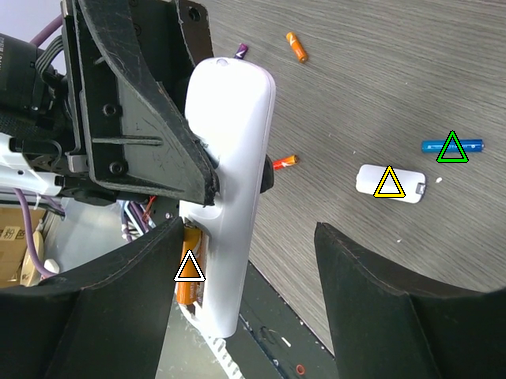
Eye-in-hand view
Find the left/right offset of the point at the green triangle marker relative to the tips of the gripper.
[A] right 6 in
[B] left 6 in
[A]
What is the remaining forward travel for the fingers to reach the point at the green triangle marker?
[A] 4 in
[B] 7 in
[A]
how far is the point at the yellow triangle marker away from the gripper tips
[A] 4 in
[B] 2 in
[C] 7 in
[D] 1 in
[C]
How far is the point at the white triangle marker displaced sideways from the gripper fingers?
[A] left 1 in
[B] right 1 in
[A]
